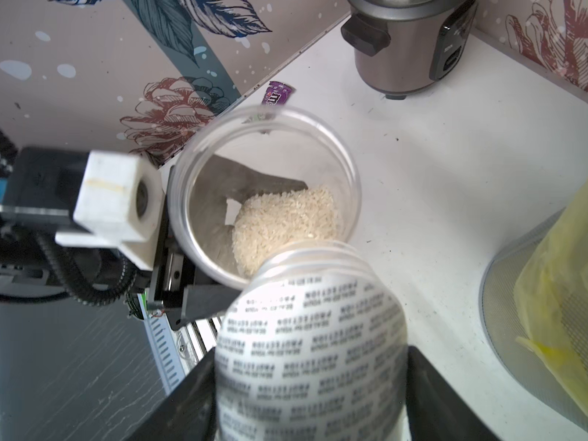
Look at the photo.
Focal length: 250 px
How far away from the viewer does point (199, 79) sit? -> approx. 593 mm
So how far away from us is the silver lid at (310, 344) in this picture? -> approx. 70 mm
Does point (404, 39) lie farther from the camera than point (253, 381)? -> yep
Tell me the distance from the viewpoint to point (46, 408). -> approx. 504 mm
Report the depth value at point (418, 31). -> approx. 341 mm
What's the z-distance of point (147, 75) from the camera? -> approx. 536 mm
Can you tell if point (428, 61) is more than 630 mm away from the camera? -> nope
